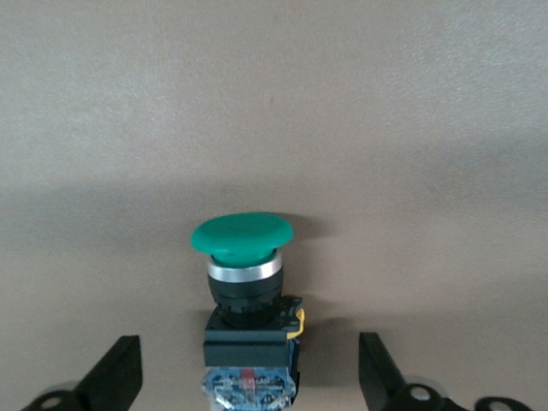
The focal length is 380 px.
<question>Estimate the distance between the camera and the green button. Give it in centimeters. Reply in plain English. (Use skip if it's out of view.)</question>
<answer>Seen from the camera, the green button lies at a depth of 14.1 cm.</answer>
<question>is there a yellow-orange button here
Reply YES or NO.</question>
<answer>NO.</answer>
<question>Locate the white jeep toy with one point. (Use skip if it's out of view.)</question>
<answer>skip</answer>
